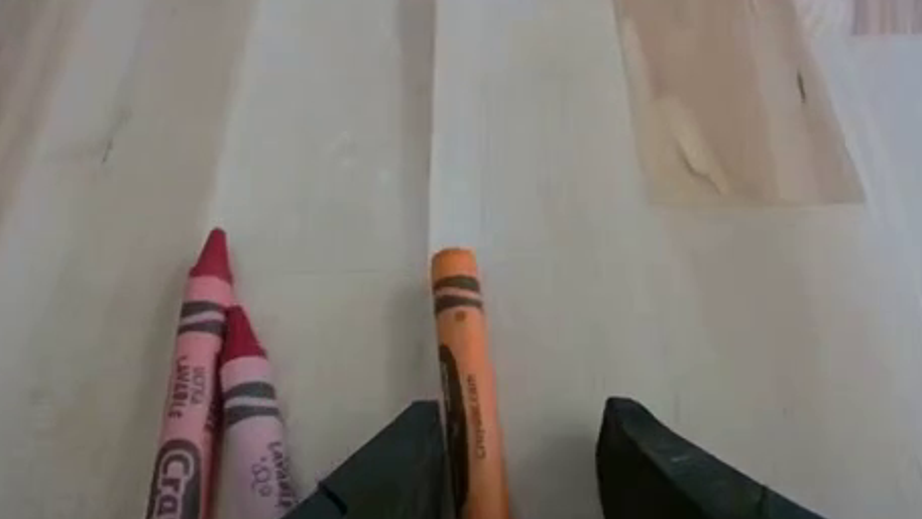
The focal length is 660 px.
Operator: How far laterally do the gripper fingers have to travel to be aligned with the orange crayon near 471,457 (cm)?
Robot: left: 1.0 centimeters
